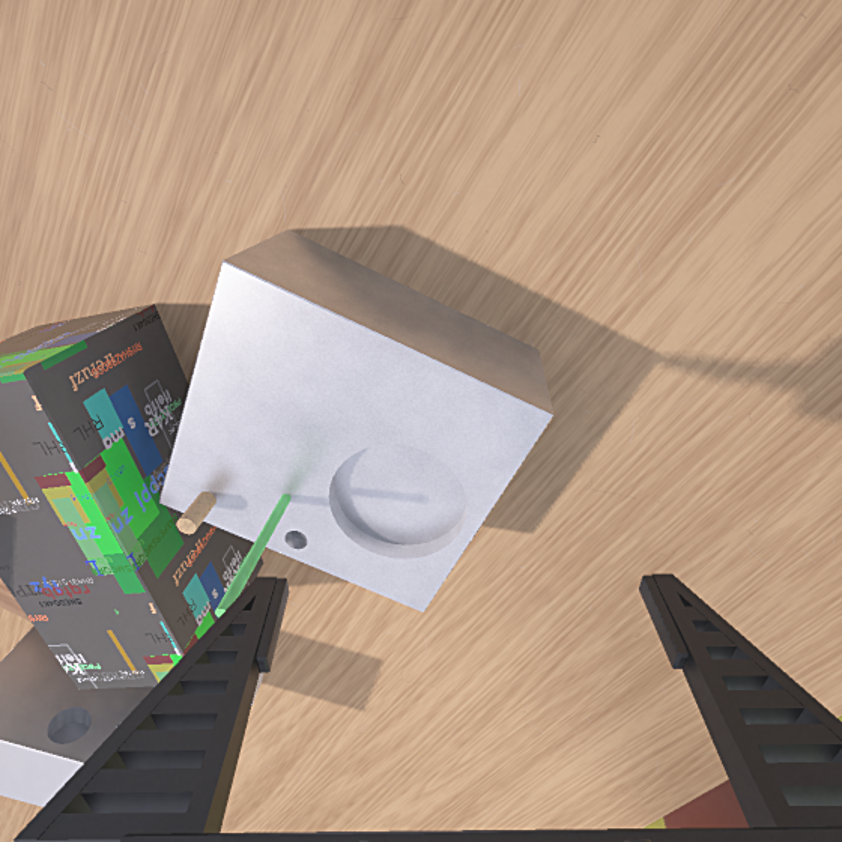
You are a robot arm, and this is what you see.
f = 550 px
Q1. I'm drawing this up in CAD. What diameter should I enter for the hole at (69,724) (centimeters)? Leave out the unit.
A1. 1.9

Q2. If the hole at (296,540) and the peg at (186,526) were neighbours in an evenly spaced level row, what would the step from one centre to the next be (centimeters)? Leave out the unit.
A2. 3.9

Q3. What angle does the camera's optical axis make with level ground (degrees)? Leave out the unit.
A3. 62

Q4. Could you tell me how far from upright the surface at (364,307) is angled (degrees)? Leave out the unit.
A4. 0

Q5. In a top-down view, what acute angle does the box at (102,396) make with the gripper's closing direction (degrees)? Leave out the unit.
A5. 79

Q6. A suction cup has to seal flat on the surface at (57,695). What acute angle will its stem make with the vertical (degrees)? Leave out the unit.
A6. 90

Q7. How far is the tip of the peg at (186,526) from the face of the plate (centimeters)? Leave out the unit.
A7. 1.7

